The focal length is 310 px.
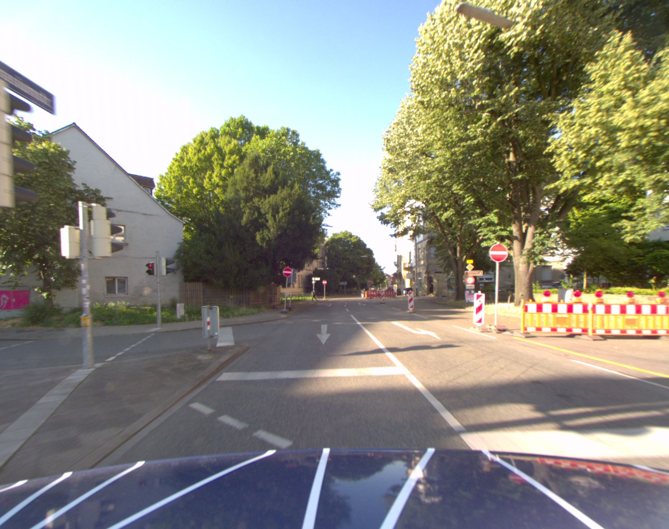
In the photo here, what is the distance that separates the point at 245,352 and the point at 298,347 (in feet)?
4.92

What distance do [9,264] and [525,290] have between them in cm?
2636

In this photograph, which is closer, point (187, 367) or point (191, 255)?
point (187, 367)

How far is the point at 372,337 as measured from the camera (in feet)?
33.4

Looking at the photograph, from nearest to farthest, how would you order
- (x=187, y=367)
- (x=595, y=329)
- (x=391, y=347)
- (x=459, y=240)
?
(x=187, y=367) → (x=391, y=347) → (x=595, y=329) → (x=459, y=240)

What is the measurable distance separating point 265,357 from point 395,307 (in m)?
17.8

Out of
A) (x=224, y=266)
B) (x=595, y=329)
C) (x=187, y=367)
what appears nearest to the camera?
(x=187, y=367)

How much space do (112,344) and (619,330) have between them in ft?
56.6

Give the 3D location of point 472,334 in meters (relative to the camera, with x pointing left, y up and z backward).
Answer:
(-4.71, -2.39, -10.54)

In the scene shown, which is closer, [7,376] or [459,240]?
[7,376]

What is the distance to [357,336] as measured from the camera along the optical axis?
1043 cm

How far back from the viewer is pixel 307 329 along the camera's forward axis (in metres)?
12.5

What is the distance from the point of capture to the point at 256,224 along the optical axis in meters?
20.7

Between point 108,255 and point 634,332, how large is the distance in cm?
1503

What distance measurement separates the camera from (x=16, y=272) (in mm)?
13684

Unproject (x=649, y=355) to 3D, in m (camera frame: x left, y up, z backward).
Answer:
(-7.46, -2.16, -7.35)

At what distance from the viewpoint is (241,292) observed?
21369 mm

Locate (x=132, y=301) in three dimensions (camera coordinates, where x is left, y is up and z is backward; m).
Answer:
(13.32, -2.45, -19.94)

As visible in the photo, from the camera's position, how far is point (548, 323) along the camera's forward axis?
13745mm

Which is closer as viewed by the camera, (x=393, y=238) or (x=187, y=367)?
(x=187, y=367)

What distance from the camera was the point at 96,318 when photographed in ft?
45.8

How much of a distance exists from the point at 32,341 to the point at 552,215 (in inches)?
944

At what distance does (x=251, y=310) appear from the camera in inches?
751
